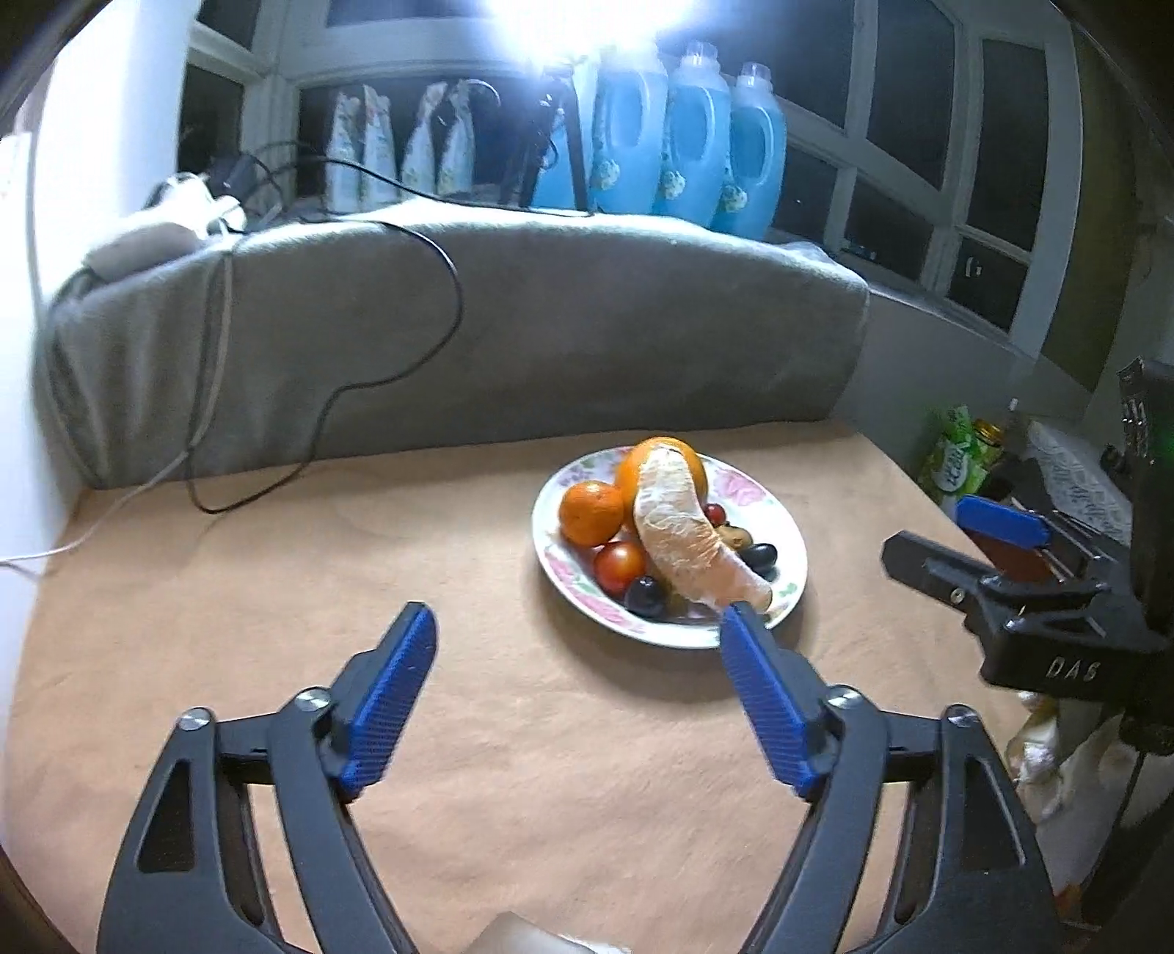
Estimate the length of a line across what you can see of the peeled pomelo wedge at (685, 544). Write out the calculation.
Physical size ≈ 3.7 cm
Endpoints: (655, 565), (712, 527)
Apparent size = sqrt((712 - 655)^2 + (565 - 527)^2) = 69 px
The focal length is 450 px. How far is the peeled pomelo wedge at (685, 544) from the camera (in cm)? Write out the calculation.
Distance = focal length * physical size / apparent size = 450 * 3.7 / 69 = 24.1 cm
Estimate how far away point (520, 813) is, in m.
0.163
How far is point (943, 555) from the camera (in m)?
0.120
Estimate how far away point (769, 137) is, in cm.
46.1
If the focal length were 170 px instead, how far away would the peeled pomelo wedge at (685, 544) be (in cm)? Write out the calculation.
Distance = focal length * physical size / apparent size = 170 * 3.7 / 69 = 9.1 cm
